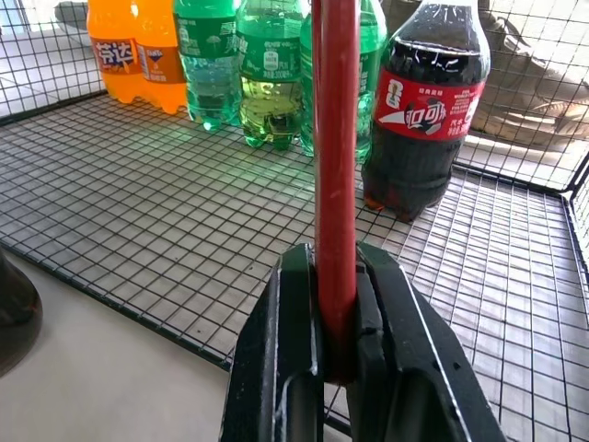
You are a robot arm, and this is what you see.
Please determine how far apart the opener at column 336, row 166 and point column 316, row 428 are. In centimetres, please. 4.3 centimetres
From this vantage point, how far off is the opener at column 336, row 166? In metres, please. 0.061 metres
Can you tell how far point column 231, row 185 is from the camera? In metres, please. 0.277 metres
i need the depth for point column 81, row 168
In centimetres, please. 28.2 centimetres
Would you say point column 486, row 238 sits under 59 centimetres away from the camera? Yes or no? yes
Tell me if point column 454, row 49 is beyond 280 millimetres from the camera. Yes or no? no
